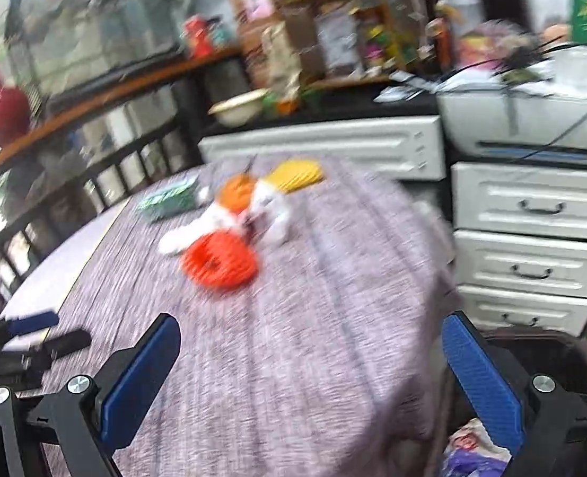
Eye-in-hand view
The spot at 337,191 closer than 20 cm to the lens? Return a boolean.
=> false
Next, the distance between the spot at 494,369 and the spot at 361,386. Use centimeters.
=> around 15.3 cm
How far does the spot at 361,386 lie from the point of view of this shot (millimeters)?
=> around 209 mm
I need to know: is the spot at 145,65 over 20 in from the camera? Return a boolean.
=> true
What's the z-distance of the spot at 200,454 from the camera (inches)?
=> around 7.5 in
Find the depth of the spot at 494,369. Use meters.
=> around 0.072 m
